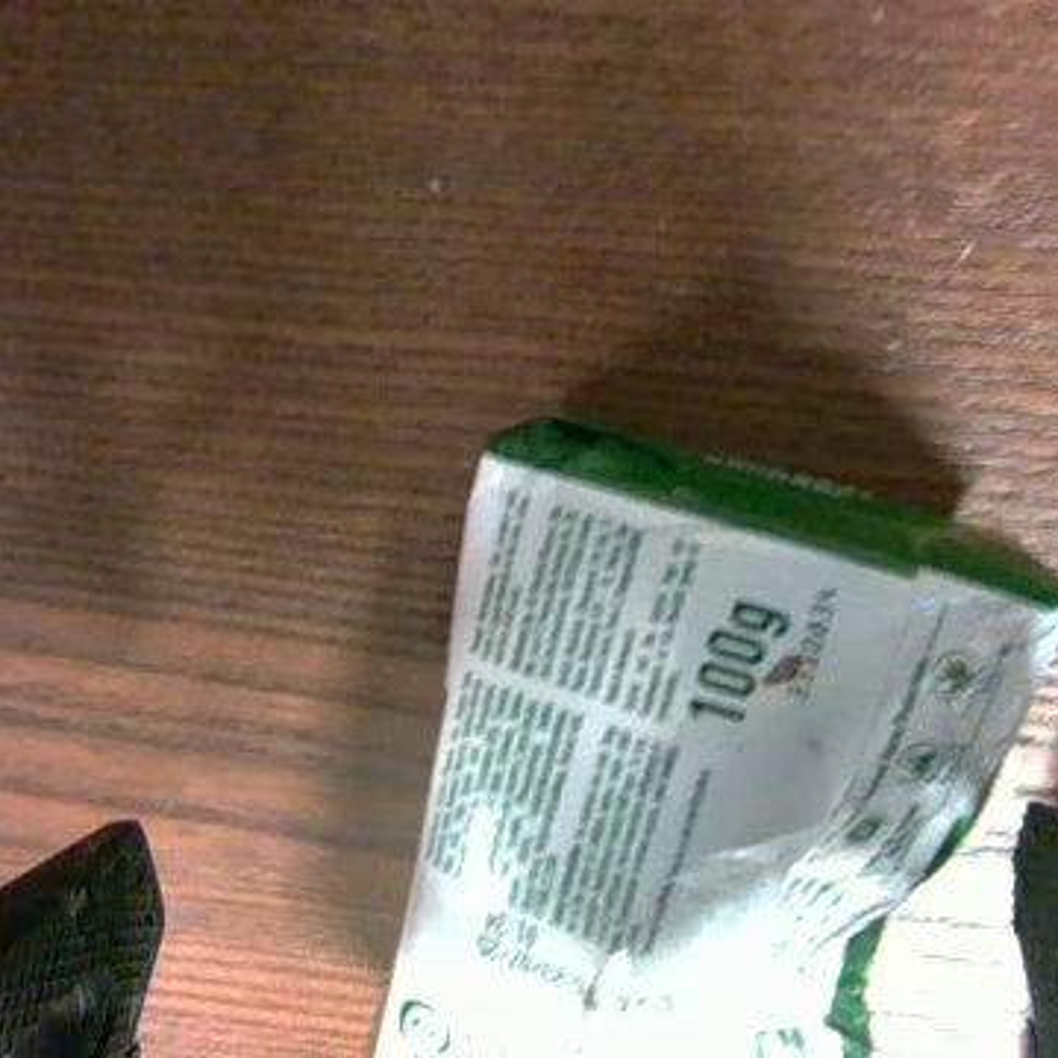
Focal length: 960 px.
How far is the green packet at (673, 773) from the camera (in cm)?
8.6
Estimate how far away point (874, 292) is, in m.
0.105
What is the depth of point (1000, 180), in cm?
10.1
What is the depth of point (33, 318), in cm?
11.4
